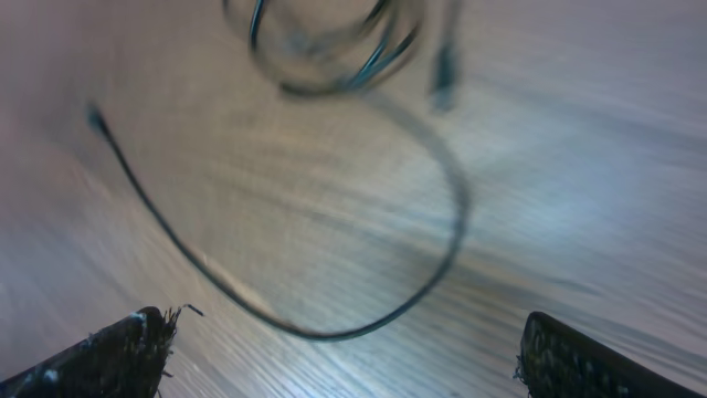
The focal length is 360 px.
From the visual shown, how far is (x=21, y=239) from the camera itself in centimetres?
38.3

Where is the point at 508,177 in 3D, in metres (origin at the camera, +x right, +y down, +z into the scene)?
(0.098, -0.012, 0.220)

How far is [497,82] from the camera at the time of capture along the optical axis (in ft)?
0.743

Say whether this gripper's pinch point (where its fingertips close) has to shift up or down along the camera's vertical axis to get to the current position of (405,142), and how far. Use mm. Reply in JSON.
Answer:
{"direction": "up", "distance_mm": 73}

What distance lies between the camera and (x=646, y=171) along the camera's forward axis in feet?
0.643

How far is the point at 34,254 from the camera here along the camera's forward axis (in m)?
0.374

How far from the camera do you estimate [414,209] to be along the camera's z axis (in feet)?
0.785

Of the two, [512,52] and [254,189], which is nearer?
[512,52]

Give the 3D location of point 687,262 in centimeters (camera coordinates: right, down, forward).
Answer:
(17.8, 3.4, 18.7)

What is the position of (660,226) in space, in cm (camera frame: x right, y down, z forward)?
(16.8, 1.5, 19.2)

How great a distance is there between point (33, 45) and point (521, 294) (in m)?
0.549

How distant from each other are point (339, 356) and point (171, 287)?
0.525 feet

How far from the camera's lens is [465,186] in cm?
22.9

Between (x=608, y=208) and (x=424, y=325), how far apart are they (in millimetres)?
128

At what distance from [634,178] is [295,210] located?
21.3 centimetres

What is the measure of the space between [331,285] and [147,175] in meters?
0.204

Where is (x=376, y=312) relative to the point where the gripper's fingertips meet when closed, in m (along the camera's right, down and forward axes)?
(0.018, 0.043, 0.149)

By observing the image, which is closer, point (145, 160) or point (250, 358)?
point (250, 358)

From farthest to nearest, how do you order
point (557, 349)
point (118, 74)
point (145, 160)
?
point (118, 74) → point (145, 160) → point (557, 349)

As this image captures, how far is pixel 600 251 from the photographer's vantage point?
20.1 cm

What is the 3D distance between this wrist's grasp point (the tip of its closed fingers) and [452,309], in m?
0.151

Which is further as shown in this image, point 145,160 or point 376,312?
point 145,160

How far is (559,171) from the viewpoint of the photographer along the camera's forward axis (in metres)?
0.211

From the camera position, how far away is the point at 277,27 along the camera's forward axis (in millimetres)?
288

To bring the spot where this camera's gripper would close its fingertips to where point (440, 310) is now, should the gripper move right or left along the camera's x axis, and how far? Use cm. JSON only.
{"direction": "right", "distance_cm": 5.8}

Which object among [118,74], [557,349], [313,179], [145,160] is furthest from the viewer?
[118,74]

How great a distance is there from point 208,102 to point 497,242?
0.255m
